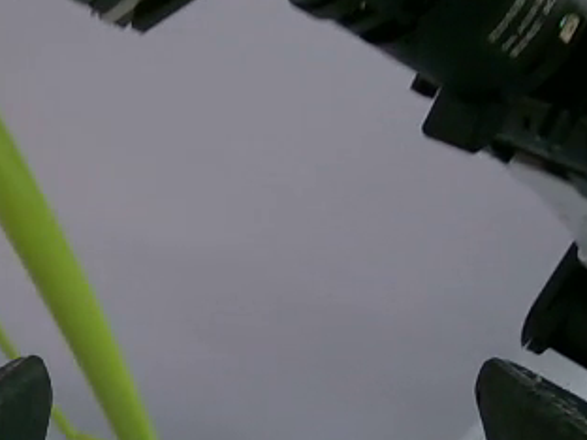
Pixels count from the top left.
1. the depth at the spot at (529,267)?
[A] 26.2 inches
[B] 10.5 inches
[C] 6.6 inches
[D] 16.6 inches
A
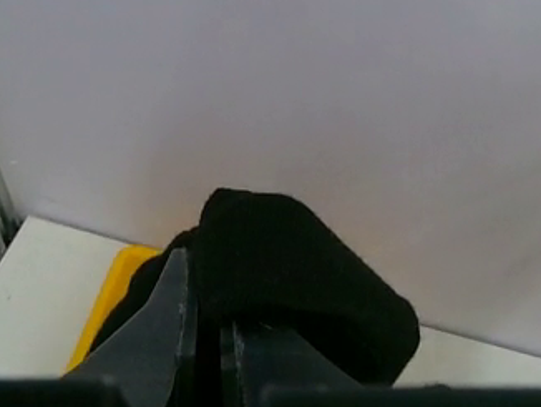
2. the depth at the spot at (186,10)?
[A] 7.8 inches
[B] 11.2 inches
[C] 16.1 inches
C
